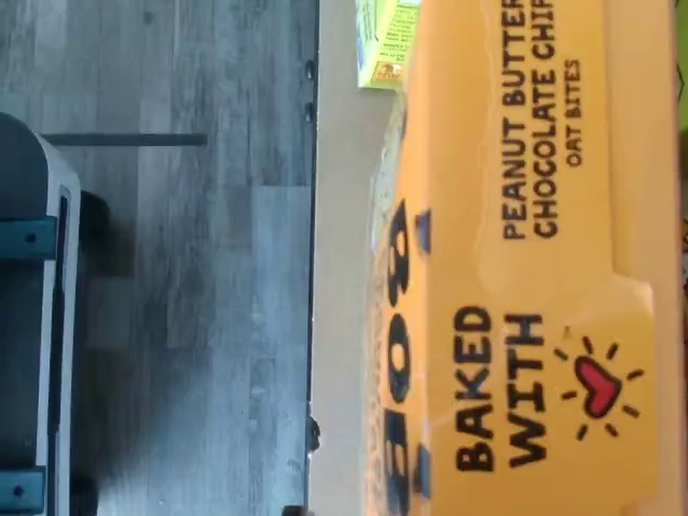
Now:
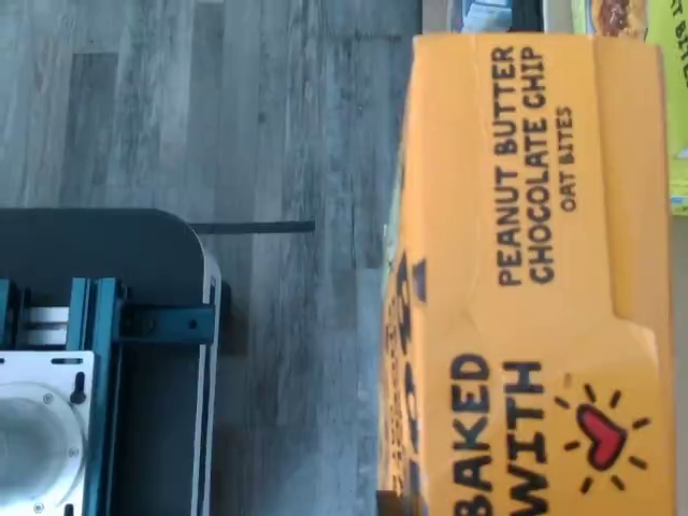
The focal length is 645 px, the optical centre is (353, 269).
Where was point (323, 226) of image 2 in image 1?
[215, 139]
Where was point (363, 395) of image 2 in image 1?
[258, 317]
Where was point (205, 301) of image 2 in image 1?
[51, 213]
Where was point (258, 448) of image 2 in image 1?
[146, 372]
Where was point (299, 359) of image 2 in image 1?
[190, 280]
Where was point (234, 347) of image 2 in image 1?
[116, 267]
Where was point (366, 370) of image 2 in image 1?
[260, 291]
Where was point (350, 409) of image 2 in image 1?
[244, 331]
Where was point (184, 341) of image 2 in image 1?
[22, 256]
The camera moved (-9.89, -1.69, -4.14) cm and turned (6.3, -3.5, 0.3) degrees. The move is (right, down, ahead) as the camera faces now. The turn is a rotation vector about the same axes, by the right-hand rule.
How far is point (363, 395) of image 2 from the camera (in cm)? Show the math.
In image 1: (258, 317)
Lens distortion: small
With the camera's turn undone = (258, 317) rotated by (-6.3, 3.5, -0.3) degrees = (297, 389)
Shift in x = 297 − 363 = -66 px
Pixels from centre = 297 − 353 = -56 px
Depth = (focal length × move right − pixels from centre × move ahead) ÷ shift = (645 × (-9.89) − (-56) × (-4.14)) ÷ (-66) = (-6379.05 − 231.84) ÷ (-66) = -6610.89 ÷ (-66) = 100.2 cm
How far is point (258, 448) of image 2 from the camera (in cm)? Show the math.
In image 1: (146, 372)
Lens distortion: small
With the camera's turn undone = (146, 372) rotated by (-6.3, 3.5, -0.3) degrees = (185, 445)
Shift in x = 185 − 258 = -73 px
Pixels from centre = 185 − 353 = -168 px
Depth = (focal length × move right − pixels from centre × move ahead) ÷ shift = (645 × (-9.89) − (-168) × (-4.14)) ÷ (-73) = (-6379.05 − 695.52) ÷ (-73) = -7074.57 ÷ (-73) = 96.9 cm
